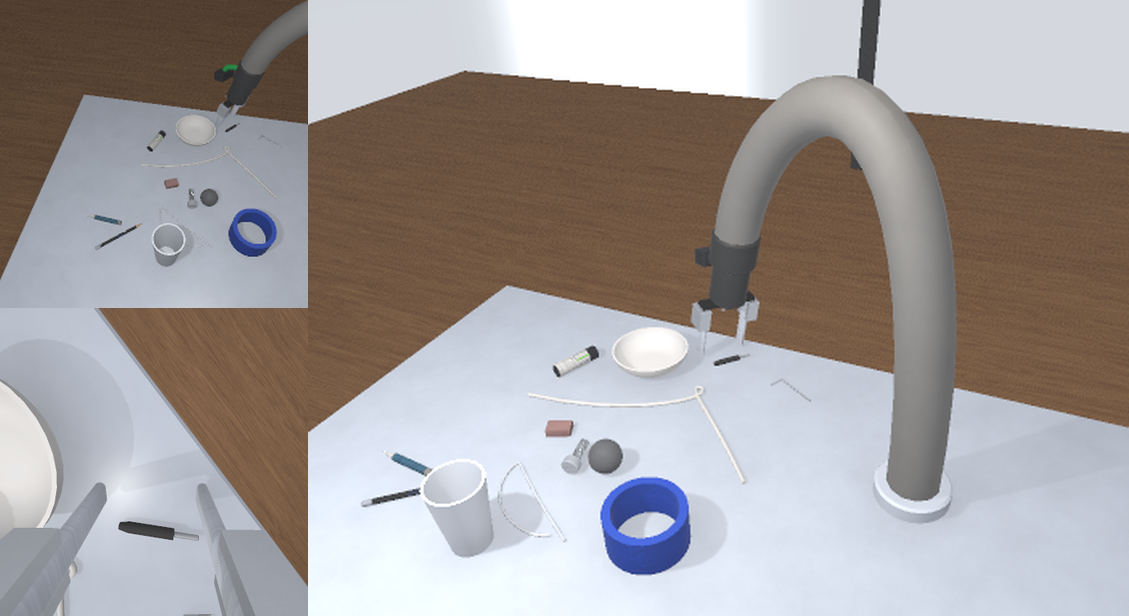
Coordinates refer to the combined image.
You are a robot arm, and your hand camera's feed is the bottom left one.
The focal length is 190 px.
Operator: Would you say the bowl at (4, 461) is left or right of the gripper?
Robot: My answer: left.
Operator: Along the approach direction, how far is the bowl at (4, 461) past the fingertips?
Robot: Something like 0.017 meters.
